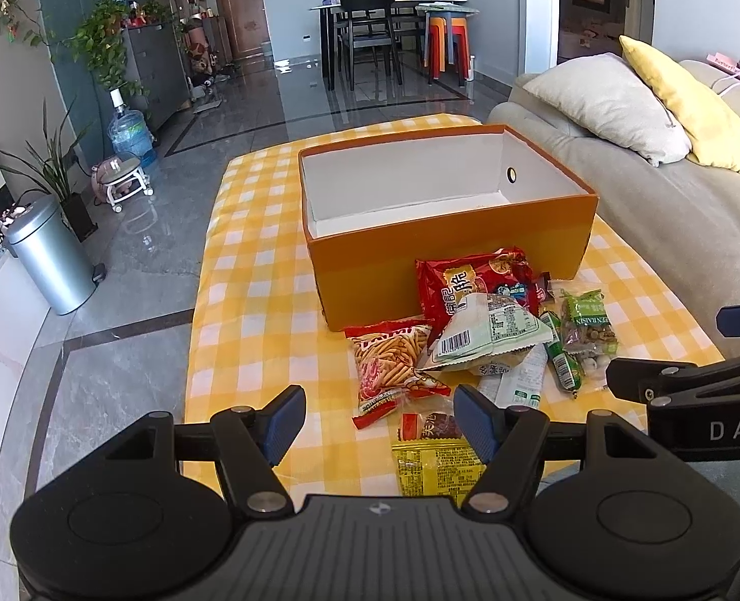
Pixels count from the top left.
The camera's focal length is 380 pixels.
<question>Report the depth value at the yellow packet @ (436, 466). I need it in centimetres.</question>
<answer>24.4</answer>
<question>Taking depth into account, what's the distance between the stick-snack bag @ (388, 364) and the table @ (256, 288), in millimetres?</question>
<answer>220</answer>
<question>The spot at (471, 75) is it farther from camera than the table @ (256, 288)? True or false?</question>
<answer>true</answer>
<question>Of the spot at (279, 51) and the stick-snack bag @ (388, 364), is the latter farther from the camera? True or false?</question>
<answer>false</answer>
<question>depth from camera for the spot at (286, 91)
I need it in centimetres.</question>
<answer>292.9</answer>
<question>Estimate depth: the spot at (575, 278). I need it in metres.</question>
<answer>0.405</answer>
